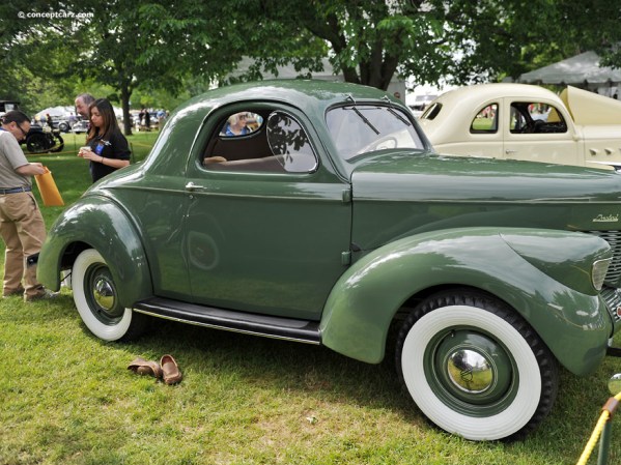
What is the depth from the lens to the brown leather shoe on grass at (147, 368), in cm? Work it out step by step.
Edge pixels: (128, 364), (162, 373)
Physical span across the line of sight ≈ 23.6 cm
Span in pixels = sqrt((162 - 128)^2 + (373 - 364)^2) = 35 px
Focal length ≈ 550 px
Distance from the camera = focal length * physical span / span in pixels = 550 * 23.6 / 35 = 370.9 cm
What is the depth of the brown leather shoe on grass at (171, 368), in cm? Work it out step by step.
Edge pixels: (168, 354), (174, 385)
Physical span across the line of sight ≈ 20.5 cm
Span in pixels = sqrt((174 - 168)^2 + (385 - 354)^2) = 32 px
Distance from the camera = focal length * physical span / span in pixels = 550 * 20.5 / 32 = 352.3 cm
